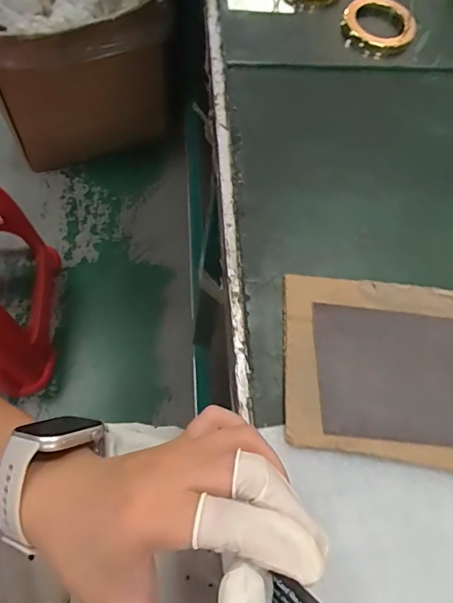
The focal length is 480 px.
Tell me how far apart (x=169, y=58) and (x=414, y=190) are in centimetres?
75.9

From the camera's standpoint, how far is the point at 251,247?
0.395 m

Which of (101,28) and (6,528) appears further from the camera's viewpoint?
(101,28)

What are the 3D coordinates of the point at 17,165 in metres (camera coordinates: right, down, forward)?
(-0.534, -0.348, 1.187)

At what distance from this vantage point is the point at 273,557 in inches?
8.12

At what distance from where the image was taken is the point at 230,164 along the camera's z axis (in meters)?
0.421

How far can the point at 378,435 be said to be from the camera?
340 millimetres

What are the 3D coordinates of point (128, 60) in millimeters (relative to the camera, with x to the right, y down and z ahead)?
(-211, -517, 978)

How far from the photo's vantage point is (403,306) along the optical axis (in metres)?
0.383

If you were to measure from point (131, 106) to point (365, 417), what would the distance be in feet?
3.213

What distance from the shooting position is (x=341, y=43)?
1.682ft

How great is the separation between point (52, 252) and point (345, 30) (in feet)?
2.868

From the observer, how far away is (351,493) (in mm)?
333

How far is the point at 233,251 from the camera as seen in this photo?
0.396 metres

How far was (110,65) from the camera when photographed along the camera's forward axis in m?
0.976

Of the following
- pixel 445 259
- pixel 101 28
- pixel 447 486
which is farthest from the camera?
pixel 101 28

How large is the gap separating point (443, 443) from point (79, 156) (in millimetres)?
1119

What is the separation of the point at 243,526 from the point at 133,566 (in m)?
0.049

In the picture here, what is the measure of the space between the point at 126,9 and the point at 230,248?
81.1cm

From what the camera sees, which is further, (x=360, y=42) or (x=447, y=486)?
(x=360, y=42)

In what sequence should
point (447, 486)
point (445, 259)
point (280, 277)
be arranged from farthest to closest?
point (445, 259) > point (280, 277) > point (447, 486)

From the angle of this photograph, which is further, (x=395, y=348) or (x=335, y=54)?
(x=335, y=54)

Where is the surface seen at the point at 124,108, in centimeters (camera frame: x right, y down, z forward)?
(-24.2, -45.8, 109.4)
